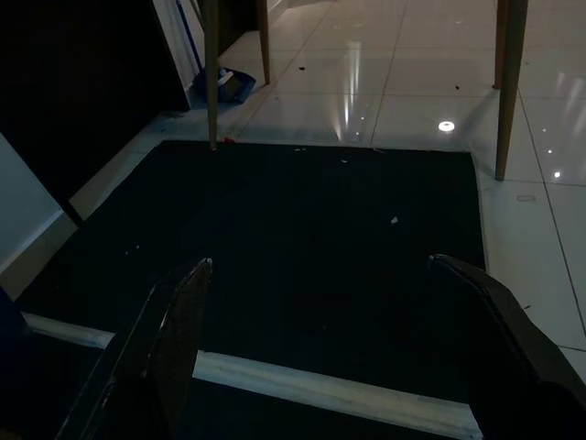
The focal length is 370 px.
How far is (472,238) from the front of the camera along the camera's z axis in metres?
1.043

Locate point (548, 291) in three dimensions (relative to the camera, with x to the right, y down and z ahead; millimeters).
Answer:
(615, 186, 899)

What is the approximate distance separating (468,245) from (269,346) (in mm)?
600

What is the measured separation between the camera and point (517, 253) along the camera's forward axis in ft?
3.255

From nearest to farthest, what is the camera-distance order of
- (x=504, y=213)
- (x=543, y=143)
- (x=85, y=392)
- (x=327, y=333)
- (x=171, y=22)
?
(x=85, y=392) < (x=327, y=333) < (x=504, y=213) < (x=543, y=143) < (x=171, y=22)

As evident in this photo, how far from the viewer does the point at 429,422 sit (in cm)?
73.8

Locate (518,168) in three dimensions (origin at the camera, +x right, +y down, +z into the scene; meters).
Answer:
(0.745, -0.152, 1.230)

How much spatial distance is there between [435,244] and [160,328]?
1.060 meters

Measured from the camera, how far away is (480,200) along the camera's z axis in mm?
1149

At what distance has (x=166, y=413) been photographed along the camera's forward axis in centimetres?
7.1

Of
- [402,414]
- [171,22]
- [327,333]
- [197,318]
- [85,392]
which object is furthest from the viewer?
[171,22]

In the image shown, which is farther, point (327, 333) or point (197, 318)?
point (327, 333)

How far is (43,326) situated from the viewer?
1.043 metres

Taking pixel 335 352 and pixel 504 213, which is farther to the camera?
pixel 504 213

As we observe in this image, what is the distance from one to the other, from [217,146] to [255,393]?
41.50 inches

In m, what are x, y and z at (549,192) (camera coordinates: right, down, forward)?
(0.781, -0.065, 1.133)

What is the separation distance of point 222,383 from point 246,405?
0.078m

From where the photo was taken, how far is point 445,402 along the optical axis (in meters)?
0.758

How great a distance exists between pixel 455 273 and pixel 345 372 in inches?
32.07

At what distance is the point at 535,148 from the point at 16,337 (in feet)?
5.465

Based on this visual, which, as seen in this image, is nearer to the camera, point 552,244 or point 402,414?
point 402,414

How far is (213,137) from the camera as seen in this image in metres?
1.546

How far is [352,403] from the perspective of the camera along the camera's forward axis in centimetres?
78.3
